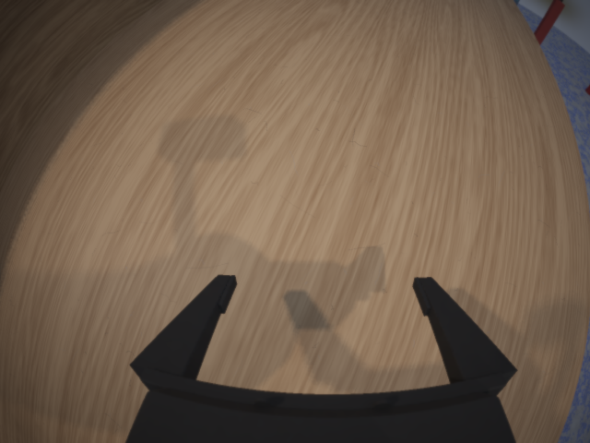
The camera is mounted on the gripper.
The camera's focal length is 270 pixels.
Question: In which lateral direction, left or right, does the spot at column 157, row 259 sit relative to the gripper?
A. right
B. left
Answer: B

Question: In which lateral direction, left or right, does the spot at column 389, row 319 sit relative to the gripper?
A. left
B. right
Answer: B

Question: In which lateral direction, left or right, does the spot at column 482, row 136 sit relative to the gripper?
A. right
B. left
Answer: A

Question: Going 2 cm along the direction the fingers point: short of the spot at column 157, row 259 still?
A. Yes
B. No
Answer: A

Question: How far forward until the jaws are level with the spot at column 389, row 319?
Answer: 1.3 cm

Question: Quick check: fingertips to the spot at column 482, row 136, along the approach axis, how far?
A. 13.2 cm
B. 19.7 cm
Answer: A

